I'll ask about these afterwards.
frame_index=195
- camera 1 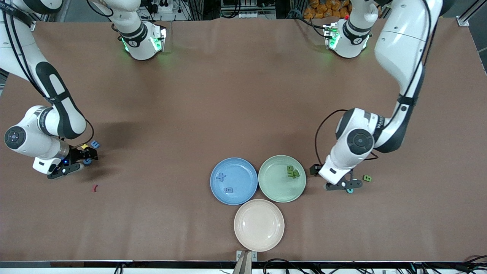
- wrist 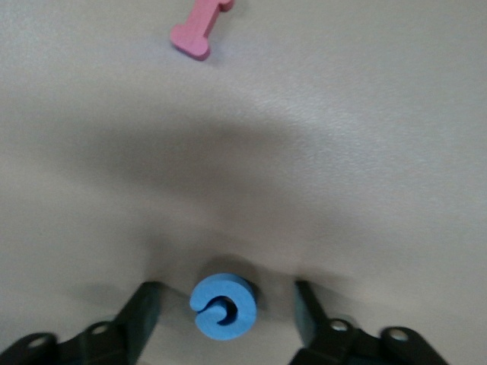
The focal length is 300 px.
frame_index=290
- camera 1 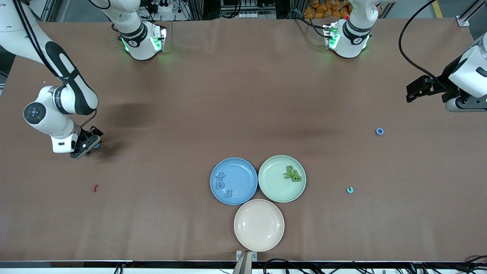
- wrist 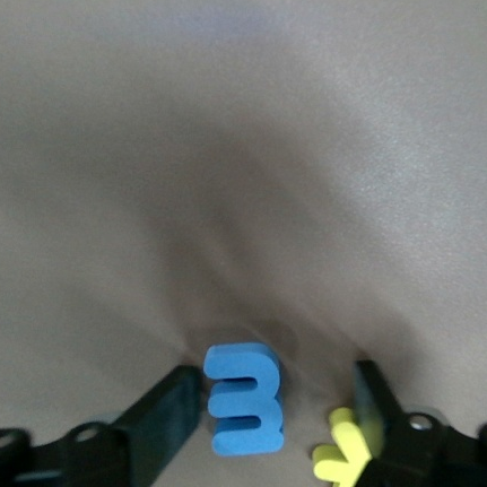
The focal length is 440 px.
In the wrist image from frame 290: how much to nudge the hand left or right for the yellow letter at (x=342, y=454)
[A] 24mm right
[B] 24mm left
A

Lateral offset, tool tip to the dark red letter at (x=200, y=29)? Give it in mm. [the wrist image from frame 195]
8mm left

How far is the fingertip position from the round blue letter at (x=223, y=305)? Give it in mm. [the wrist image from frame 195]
26mm

